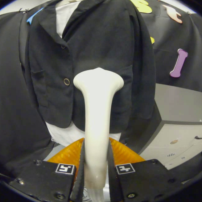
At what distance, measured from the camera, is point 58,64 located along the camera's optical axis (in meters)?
0.26

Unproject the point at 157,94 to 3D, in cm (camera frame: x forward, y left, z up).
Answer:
(34.7, -22.5, 2.7)

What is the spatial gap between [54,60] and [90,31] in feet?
0.50

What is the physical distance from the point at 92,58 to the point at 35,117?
1127 mm

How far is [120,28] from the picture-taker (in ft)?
0.64

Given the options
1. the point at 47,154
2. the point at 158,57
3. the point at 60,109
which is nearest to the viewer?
the point at 60,109

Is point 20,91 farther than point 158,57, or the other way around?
point 20,91

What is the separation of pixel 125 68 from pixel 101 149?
22.5 centimetres

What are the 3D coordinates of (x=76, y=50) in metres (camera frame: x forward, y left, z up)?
(0.236, 0.066, 0.158)

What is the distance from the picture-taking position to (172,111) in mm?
242

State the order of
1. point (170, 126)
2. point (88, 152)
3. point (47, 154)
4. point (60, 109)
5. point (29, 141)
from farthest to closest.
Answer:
point (47, 154) → point (29, 141) → point (60, 109) → point (170, 126) → point (88, 152)

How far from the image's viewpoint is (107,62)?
9.42 inches

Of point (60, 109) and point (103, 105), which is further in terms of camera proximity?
point (60, 109)

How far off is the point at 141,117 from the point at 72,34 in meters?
0.38

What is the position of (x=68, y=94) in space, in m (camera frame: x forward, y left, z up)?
(0.295, 0.101, 0.022)

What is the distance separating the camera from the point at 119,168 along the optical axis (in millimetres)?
63

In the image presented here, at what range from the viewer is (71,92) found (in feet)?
0.95

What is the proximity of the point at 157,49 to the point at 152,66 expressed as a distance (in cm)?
51.0

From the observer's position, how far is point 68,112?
1.051 ft

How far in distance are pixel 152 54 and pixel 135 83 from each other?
0.391 ft

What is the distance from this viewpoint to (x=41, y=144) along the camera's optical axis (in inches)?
43.92

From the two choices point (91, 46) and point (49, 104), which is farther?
point (49, 104)

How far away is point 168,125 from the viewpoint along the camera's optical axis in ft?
0.77
